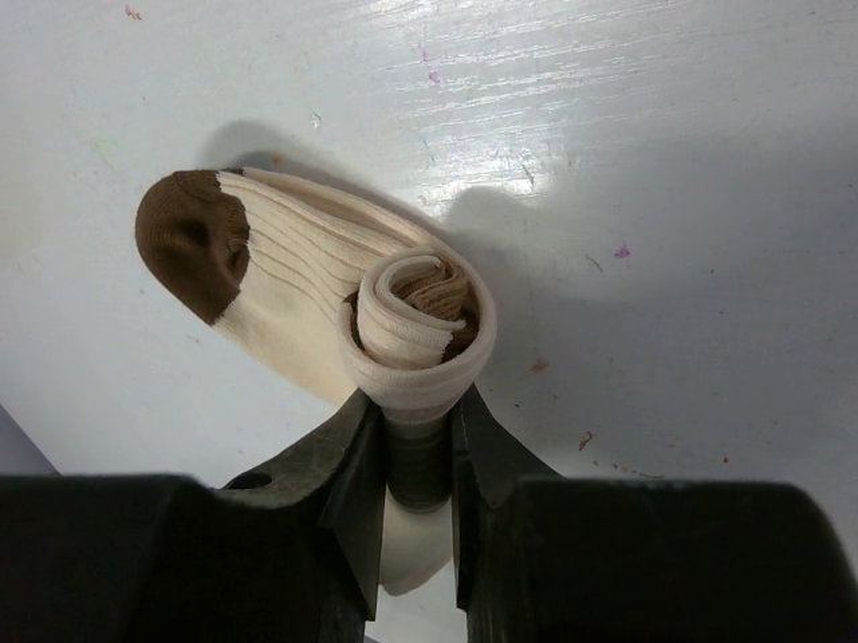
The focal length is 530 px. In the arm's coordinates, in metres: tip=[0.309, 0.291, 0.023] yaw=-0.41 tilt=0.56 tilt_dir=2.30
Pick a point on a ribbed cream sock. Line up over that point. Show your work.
Ribbed cream sock: pixel (331, 288)
Where the gripper would land: (444, 356)
Gap right in the picture ≈ -0.030 m
Gap up in the picture ≈ 0.021 m
Picture right, in the arm's axes = (cos(yaw), sin(yaw)) = (cos(-0.41), sin(-0.41)) = (0.917, -0.399)
Picture up, in the arm's axes = (-sin(yaw), cos(yaw)) = (0.399, 0.917)
Move = gap right × picture right + gap up × picture up = -0.030 × (0.917, -0.399) + 0.021 × (0.399, 0.917) = (-0.019, 0.031) m
New position = tip + move = (0.309, 0.291) + (-0.019, 0.031) = (0.290, 0.322) m
Distance to move = √((-0.019)² + 0.031²) = 0.036 m
Lined up before the move (within 0.02 m)? 0.036 ≥ 0.02, so no
